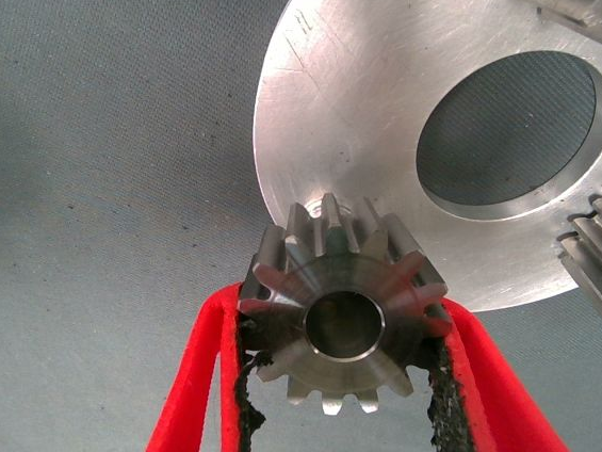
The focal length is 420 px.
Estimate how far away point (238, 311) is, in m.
0.081
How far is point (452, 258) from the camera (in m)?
0.135
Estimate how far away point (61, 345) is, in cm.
17.1
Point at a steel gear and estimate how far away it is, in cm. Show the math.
Position in the image: (345, 313)
Edges: (288, 393), (395, 218)
Size in the image = sqrt((395 - 288)^2 + (393 - 218)^2) = 205 px
True size: about 4.2 cm
Distance = focal length * true size / size in the image = 420 * 4.2 / 205 = 8.6 cm
